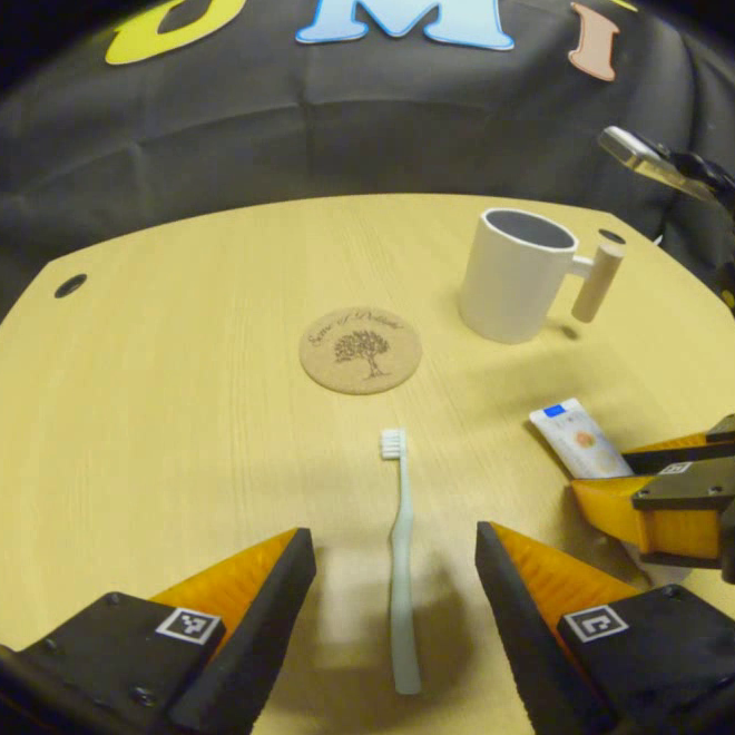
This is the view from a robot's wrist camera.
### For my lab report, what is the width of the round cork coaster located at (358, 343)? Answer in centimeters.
10.0 centimeters

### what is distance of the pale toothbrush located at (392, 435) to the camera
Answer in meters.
0.230 meters

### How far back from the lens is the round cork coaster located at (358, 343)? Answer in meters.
0.288 meters

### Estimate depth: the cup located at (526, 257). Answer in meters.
0.237 meters

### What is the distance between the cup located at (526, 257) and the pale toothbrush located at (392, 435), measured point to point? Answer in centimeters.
17.7 centimeters

